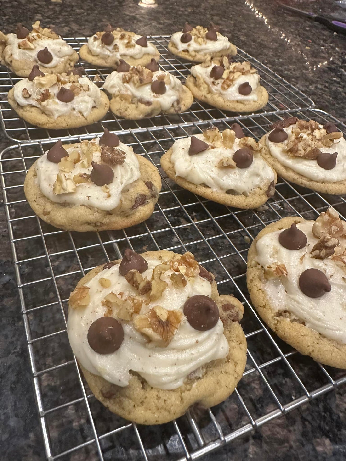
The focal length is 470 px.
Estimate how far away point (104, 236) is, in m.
0.259
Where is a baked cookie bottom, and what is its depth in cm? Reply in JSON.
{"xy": [192, 388], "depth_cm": 19.4}
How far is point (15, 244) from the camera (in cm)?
24.2
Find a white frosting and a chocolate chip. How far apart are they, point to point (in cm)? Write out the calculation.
White frosting: pixel (136, 345), depth ≈ 19.3 cm
Chocolate chip: pixel (201, 312), depth ≈ 19.6 cm
Offset across the image ≈ 3.0 cm
Depth offset = 19.6 - 19.3 = 0.3 cm
Total distance = sqrt(offset across the image^2 + depth offset^2) = sqrt(3.0^2 + 0.3^2) = 3.0 cm
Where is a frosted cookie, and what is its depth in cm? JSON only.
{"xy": [156, 336], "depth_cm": 18.8}
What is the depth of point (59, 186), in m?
0.247
